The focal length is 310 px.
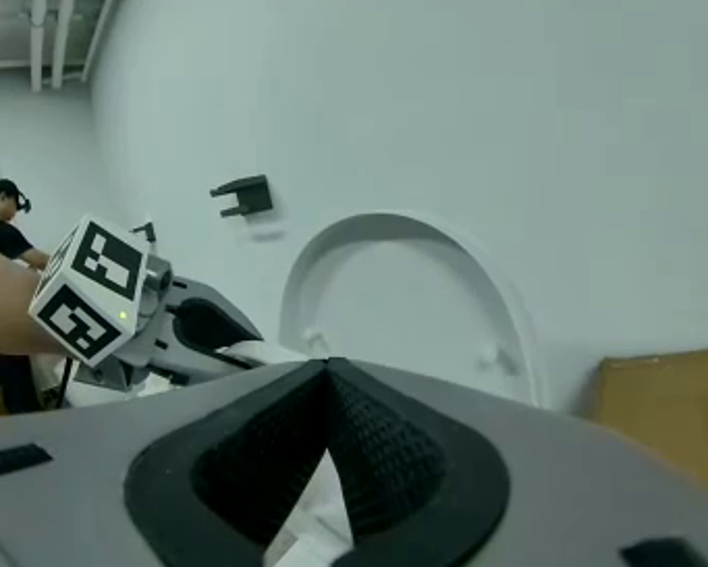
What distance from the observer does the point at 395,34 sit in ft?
1.47

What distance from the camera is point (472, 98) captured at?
43.2 cm

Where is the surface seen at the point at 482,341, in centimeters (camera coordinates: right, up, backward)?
(13.7, -6.5, -33.4)

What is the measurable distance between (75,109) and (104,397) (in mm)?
2302

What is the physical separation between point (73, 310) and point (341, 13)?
669mm

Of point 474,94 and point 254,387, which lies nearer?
point 254,387

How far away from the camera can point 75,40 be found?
4.479 feet

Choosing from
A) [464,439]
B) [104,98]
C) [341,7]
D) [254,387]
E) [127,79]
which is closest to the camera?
[464,439]

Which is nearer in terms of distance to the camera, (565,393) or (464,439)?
(464,439)

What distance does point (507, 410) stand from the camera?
0.270 feet

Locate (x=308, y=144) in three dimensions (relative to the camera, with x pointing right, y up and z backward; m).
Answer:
(-0.103, 0.317, -0.662)

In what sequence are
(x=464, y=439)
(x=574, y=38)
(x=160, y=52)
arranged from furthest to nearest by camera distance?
1. (x=160, y=52)
2. (x=574, y=38)
3. (x=464, y=439)

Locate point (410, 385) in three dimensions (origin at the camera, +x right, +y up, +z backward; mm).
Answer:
(18, -32, -101)

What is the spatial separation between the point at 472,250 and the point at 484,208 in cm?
25.4

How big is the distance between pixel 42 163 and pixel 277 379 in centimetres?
299.6

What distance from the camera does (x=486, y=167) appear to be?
46.7cm

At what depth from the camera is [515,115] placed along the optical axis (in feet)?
1.34

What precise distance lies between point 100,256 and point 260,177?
66.8 cm

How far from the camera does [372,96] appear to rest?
528mm

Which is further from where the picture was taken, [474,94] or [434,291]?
[474,94]

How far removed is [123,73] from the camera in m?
1.23

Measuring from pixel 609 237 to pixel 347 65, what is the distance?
560 millimetres

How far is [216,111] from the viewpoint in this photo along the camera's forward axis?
32.40 inches
